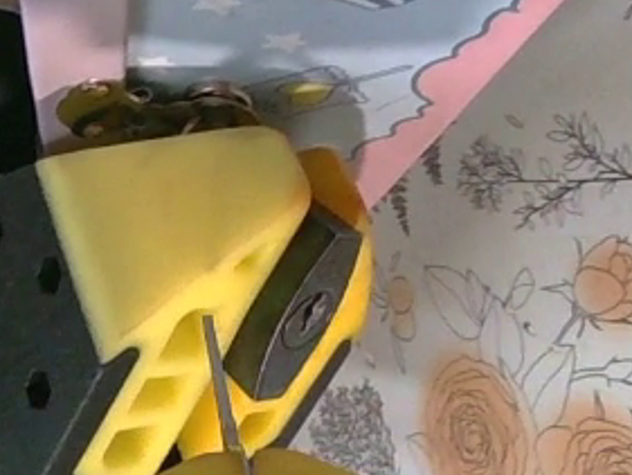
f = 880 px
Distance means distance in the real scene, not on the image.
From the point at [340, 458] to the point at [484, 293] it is 3.4 inches.
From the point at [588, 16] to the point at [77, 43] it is 4.3 inches.
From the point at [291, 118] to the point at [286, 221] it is 1.0 inches.
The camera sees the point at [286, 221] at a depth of 5.1 inches.
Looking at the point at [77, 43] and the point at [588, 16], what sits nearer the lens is the point at [77, 43].
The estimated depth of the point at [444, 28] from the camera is 4.9 inches.
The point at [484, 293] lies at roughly 8.4 inches from the camera.
